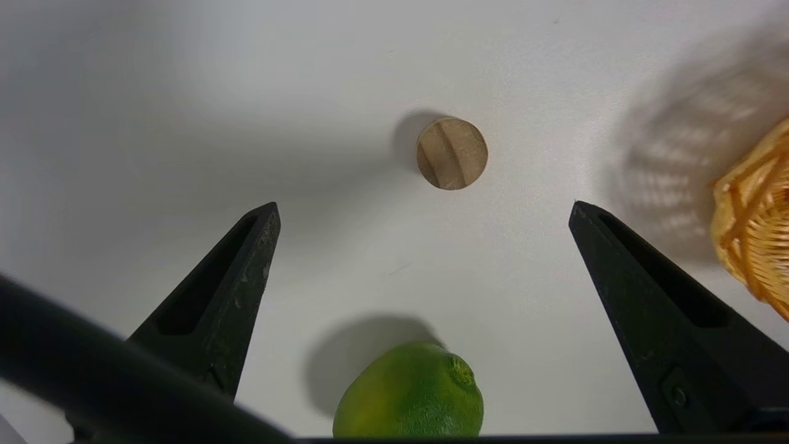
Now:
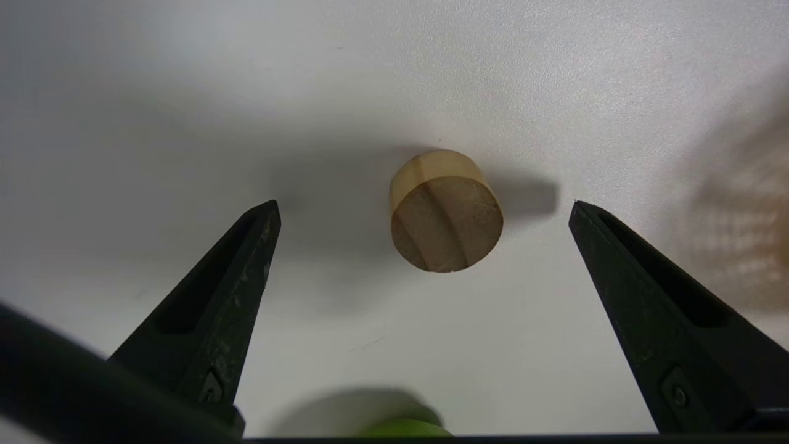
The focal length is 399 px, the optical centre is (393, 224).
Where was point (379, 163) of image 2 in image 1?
[410, 124]
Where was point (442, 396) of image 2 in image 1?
[448, 329]
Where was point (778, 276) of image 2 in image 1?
[702, 230]
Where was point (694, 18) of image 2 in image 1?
[603, 40]
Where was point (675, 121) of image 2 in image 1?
[603, 104]
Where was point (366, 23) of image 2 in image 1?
[408, 37]
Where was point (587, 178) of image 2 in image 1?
[548, 142]
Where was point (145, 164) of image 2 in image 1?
[264, 118]
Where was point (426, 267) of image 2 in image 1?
[438, 185]
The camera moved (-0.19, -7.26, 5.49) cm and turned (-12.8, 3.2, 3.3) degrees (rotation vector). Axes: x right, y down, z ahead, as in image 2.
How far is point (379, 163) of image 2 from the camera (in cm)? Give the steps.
Same point in image 1: (410, 124)
Lens distortion: small
Without the rotation = (410, 124) rotated by (12.8, -3.2, -3.3) degrees = (379, 22)
Shift in y = 22 - 163 = -141 px
Pixels from centre = 22 - 224 = -202 px
Depth = (focal length × move down - pixels from centre × move ahead) / shift = (399 × (-7.26) - (-202) × 5.49) / (-141) = (-2896.74 - (-1108.98)) / (-141) = -1787.76 / (-141) = 12.7 cm
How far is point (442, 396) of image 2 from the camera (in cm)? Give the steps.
Same point in image 1: (448, 329)
Lens distortion: small
Without the rotation = (448, 329) rotated by (12.8, -3.2, -3.3) degrees = (427, 235)
Shift in y = 235 - 396 = -161 px
Pixels from centre = 235 - 224 = 11 px
Depth = (focal length × move down - pixels from centre × move ahead) / shift = (399 × (-7.26) - 11 × 5.49) / (-161) = (-2896.74 - 60.39) / (-161) = -2957.13 / (-161) = 18.4 cm
